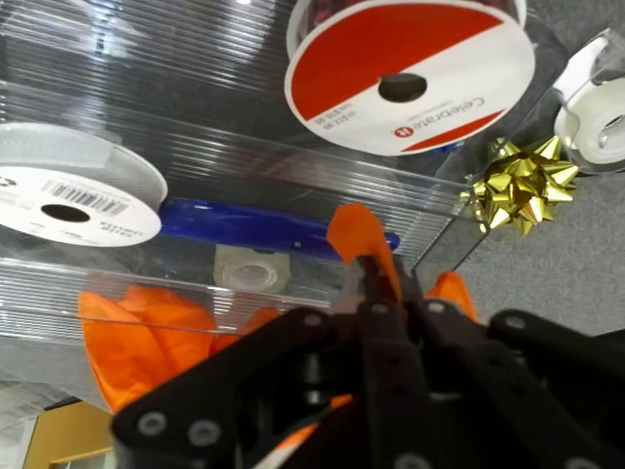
1. Would point <535, 152> be farther from the viewpoint than the orange glove located at <358, 232>?
yep
2. What's the distance from my viewpoint to point <165, 142> in inches?
The camera is 9.8 in from point <165, 142>.
3. I'd like the distance from the camera to point <231, 415>. In inches, please.
I'd estimate 3.5 in.
4. What's the extra depth of point <467, 215> beyond point <51, 80> in inches?
3.7 in.
